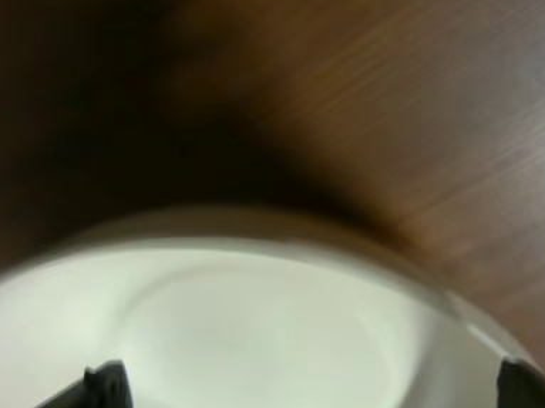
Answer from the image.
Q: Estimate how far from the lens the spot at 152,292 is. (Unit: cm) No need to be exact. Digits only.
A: 17
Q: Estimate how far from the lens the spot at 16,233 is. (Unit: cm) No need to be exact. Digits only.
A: 17
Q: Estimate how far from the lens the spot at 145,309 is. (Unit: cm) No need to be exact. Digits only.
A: 18
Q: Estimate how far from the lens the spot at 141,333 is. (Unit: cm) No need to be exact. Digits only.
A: 19
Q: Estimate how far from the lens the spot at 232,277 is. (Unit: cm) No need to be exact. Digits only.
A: 17
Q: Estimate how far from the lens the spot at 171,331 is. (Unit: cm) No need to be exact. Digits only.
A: 18
